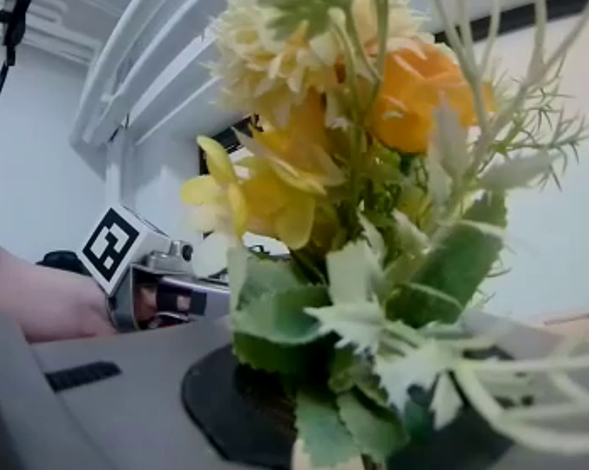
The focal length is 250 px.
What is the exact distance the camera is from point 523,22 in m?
0.503

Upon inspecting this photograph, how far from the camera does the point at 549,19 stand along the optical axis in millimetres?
440

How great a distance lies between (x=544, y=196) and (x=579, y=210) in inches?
5.74

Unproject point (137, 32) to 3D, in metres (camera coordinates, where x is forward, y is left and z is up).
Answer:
(0.908, 0.792, 0.867)

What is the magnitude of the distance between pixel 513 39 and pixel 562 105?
348 millimetres

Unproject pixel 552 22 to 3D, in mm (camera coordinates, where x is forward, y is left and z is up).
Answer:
(441, -989, 793)

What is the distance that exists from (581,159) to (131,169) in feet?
9.822

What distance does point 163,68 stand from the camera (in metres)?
1.171

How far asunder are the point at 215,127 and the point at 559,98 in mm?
1912

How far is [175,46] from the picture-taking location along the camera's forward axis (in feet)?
3.354

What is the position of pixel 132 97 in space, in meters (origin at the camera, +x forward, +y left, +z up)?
(1.421, 1.088, 0.811)

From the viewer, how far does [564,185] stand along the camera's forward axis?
580mm

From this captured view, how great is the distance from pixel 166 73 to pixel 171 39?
1.552 ft

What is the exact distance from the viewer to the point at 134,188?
218.1cm

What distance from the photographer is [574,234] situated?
0.581 m

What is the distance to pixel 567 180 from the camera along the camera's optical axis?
1.864 ft

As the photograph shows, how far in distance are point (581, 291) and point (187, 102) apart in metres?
2.253

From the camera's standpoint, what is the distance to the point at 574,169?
1.784ft
